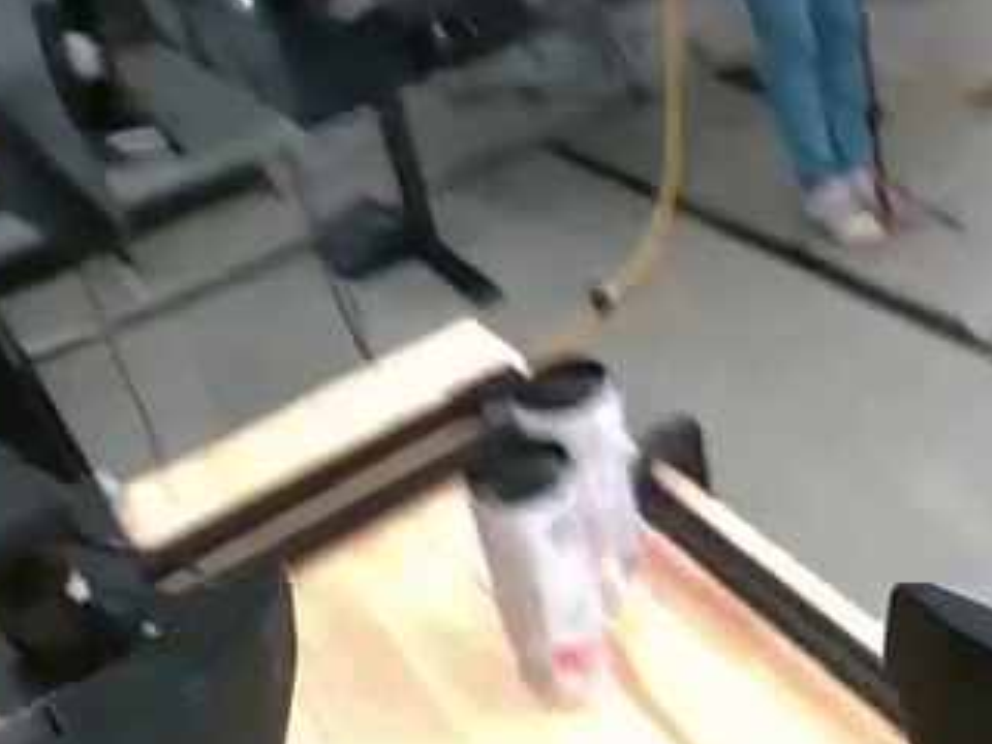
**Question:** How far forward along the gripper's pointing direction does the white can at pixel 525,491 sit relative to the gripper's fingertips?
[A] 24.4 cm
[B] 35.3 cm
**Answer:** B

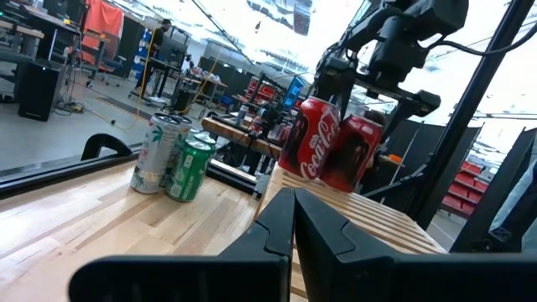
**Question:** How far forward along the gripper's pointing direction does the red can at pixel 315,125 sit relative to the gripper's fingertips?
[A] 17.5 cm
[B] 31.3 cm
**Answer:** B

